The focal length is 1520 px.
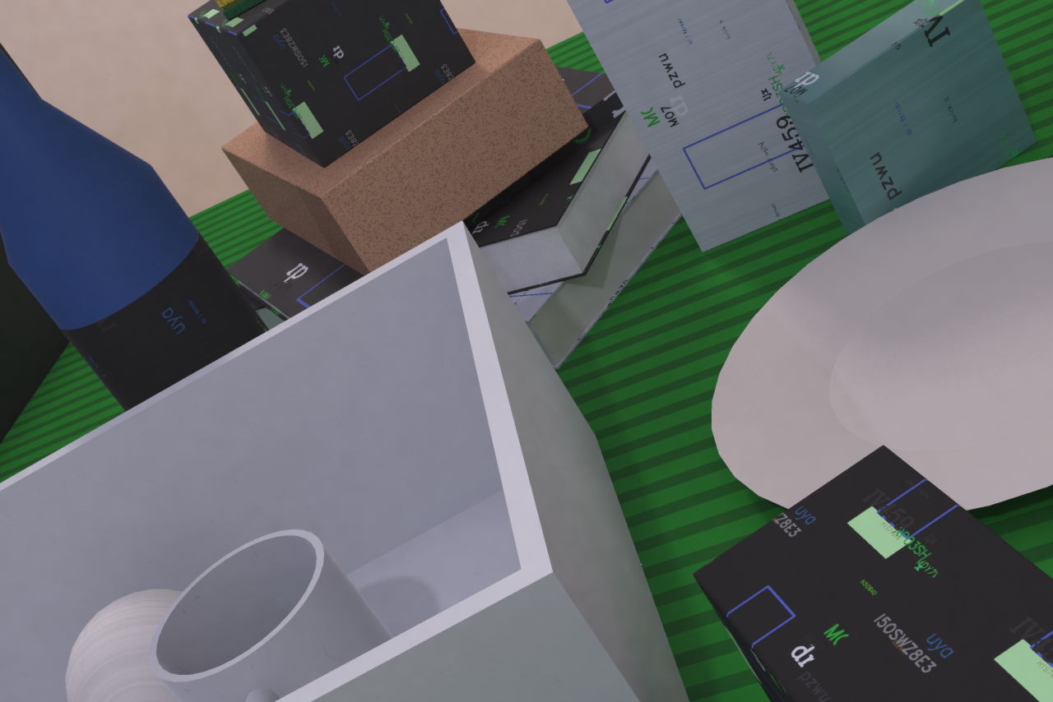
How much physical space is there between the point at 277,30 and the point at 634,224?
206 mm

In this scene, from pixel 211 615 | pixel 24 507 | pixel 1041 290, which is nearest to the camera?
pixel 211 615

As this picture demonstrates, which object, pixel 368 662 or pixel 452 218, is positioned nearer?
pixel 368 662

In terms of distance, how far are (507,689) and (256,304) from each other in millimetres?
477

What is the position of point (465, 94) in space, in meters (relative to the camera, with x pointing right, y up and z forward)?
(-0.030, 0.125, 0.742)

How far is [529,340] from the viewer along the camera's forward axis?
0.629 m

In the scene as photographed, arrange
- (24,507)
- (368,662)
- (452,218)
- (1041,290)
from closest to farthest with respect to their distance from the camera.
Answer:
(368,662)
(1041,290)
(24,507)
(452,218)

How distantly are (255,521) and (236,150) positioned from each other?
0.924 feet

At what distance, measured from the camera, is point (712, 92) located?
0.722 metres

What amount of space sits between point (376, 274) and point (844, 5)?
17.52 inches

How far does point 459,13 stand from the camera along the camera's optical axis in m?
3.031

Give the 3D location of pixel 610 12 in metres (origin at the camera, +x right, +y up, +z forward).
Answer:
(0.039, 0.157, 0.705)

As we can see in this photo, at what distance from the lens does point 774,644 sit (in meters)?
0.399

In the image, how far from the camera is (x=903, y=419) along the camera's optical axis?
57.0cm

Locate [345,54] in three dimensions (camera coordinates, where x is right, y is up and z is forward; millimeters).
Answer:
(-89, 145, 744)

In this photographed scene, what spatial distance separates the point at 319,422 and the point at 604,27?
8.99 inches

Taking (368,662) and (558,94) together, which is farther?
(558,94)

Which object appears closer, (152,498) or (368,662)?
(368,662)

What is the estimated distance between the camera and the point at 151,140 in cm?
326.0

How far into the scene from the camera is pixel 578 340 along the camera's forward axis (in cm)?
75.8

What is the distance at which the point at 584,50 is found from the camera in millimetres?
1124

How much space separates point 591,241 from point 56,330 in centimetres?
57.8

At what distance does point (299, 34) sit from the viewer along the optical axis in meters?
0.733
